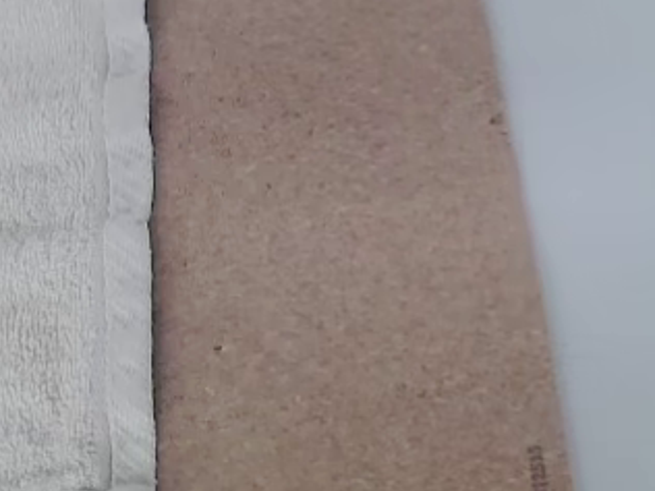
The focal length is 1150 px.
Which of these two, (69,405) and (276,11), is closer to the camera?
(69,405)

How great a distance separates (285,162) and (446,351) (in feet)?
0.238

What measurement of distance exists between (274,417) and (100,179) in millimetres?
90

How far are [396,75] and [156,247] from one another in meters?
0.085

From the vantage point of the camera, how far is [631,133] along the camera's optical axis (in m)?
0.310

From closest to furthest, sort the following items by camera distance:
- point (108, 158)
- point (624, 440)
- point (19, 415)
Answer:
point (624, 440), point (19, 415), point (108, 158)

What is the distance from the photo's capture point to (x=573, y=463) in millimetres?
273

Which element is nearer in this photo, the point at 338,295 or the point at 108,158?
the point at 338,295

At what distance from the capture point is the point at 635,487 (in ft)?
0.878

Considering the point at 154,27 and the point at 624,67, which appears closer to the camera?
the point at 624,67

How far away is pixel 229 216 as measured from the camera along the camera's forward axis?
12.47 inches

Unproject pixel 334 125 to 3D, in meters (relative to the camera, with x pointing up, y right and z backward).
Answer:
(0.034, 0.002, -0.325)

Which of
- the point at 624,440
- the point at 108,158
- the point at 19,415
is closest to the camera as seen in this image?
the point at 624,440

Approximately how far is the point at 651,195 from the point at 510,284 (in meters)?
0.047

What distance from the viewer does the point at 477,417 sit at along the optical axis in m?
0.282

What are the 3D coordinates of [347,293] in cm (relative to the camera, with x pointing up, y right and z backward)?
(-1.3, 0.5, -30.2)

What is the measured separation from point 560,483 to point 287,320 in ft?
0.274

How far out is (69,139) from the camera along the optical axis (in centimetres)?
33.3

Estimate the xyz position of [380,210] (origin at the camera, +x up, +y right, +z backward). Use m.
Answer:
(0.010, 0.014, -0.311)

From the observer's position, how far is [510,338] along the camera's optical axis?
0.950 feet

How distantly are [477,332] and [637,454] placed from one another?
5.3 centimetres

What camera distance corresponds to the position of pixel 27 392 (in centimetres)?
30.0

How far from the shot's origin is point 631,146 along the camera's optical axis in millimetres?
308
